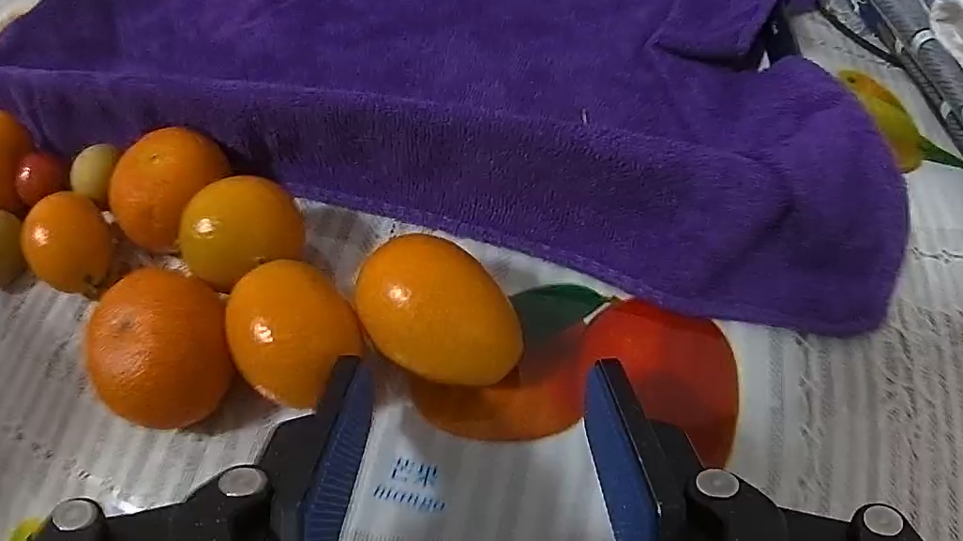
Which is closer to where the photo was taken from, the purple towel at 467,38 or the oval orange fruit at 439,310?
oval orange fruit
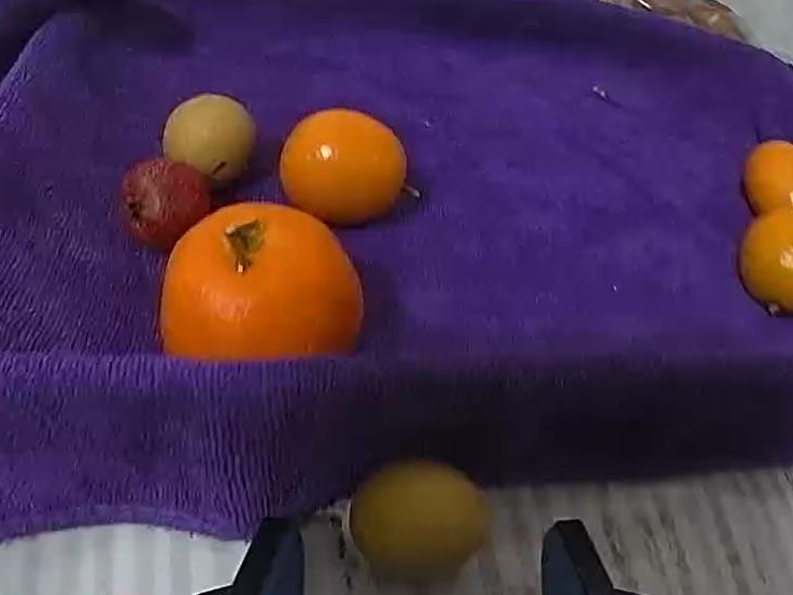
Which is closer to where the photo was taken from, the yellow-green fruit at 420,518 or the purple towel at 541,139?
yellow-green fruit
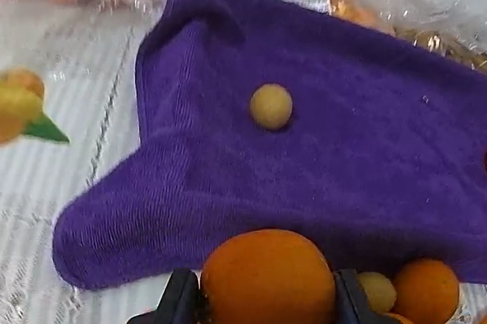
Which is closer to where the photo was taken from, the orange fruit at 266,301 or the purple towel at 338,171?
orange fruit
